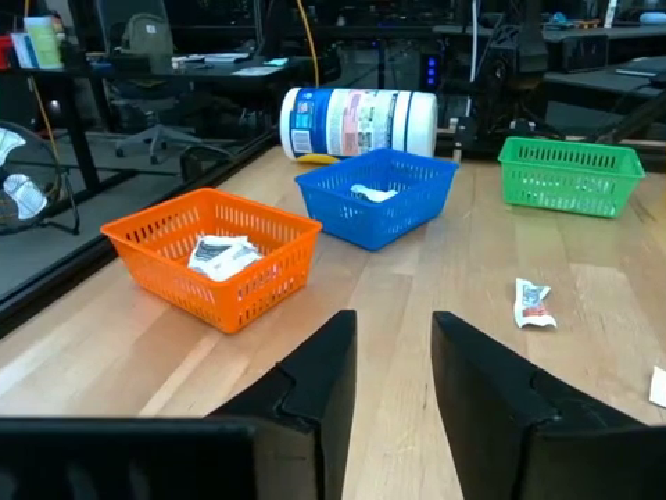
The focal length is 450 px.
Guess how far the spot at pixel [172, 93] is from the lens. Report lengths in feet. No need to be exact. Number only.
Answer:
8
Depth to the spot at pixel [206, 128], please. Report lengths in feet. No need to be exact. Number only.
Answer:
12
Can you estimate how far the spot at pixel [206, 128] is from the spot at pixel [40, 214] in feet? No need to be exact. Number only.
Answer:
5
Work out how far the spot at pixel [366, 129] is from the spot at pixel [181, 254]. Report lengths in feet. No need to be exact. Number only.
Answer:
1
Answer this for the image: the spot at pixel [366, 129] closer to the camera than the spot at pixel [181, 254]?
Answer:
no
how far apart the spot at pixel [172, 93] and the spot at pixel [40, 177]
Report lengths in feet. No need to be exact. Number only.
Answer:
3
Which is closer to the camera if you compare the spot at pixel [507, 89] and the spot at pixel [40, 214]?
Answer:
spot at pixel [507, 89]
